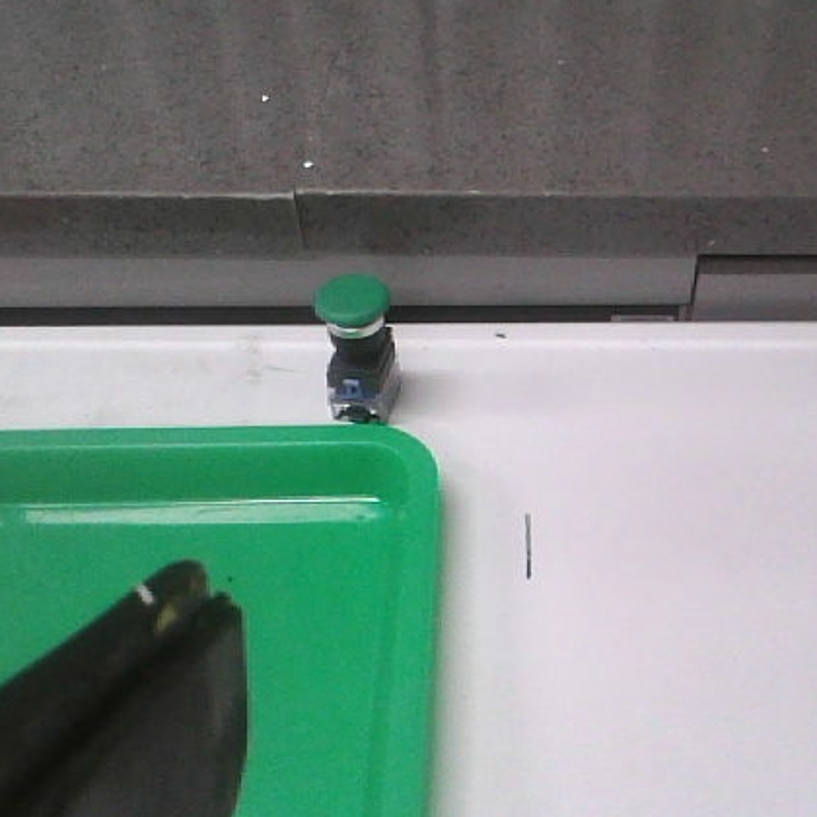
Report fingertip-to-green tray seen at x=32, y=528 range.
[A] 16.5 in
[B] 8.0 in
[A] 16.5 in
